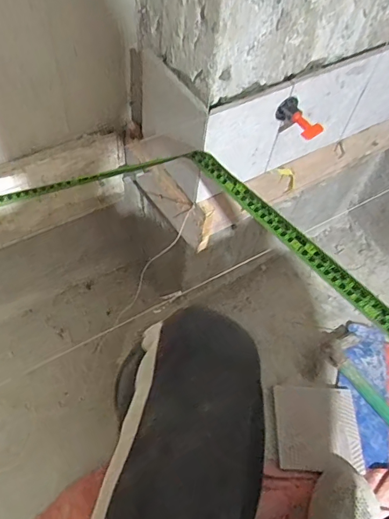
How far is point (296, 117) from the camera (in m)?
0.52
